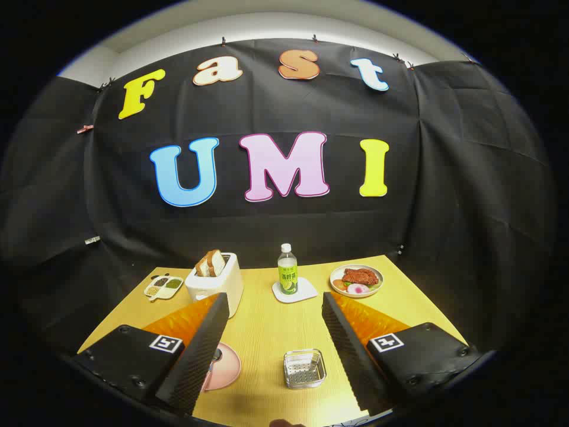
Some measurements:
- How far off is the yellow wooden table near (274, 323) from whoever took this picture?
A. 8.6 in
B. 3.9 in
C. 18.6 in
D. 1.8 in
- C
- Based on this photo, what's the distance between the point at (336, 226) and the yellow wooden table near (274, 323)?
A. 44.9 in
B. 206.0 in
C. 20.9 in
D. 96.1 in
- C
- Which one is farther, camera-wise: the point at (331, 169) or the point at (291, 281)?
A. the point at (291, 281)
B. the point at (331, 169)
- B
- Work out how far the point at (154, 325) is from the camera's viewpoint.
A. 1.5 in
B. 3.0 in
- B
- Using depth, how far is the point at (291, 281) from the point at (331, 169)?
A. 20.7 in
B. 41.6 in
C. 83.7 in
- A
